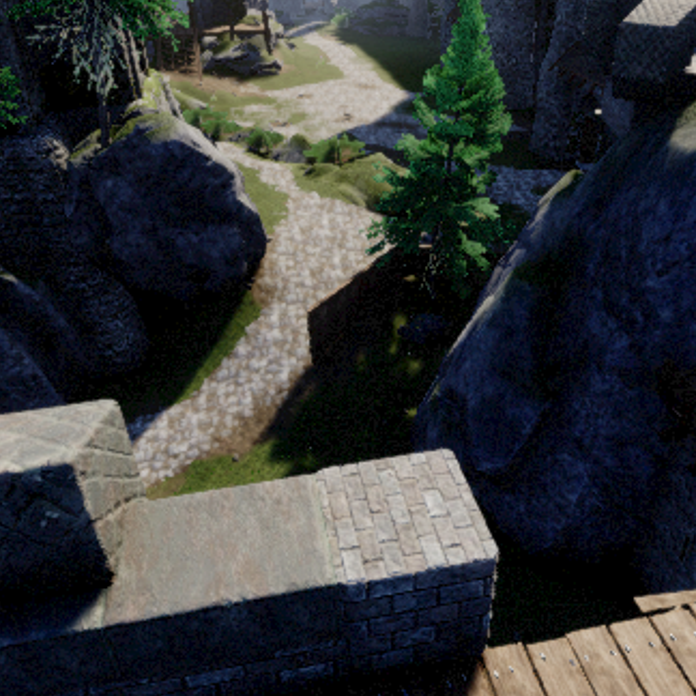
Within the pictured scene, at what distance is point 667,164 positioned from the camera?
1502 cm

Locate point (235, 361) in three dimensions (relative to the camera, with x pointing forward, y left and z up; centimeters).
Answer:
(2381, 389, -47)

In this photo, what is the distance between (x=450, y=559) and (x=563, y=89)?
40.2 m

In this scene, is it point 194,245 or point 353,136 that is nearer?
point 194,245

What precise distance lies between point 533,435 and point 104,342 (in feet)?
50.3

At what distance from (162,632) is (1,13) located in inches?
874

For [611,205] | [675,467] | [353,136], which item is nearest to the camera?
[675,467]

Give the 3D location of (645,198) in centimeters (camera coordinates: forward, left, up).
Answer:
(1536, -668, 335)

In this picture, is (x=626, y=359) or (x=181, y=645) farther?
(x=626, y=359)

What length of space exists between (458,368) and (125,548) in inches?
597

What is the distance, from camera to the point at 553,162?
133ft

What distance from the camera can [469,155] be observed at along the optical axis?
23579 mm

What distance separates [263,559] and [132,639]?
850mm

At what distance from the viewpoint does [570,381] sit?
16.5m

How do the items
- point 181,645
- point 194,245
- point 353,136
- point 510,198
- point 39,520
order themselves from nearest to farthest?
point 39,520
point 181,645
point 194,245
point 510,198
point 353,136

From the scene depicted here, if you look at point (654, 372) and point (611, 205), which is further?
point (611, 205)

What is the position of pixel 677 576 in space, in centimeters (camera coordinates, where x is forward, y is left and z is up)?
(1499, -722, -500)

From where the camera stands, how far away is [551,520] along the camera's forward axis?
1684cm

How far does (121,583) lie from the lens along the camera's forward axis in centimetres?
410

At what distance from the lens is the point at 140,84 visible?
25642 millimetres

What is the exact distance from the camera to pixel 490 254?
27226 millimetres

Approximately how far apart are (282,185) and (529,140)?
19849 mm

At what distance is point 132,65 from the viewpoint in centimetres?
2495
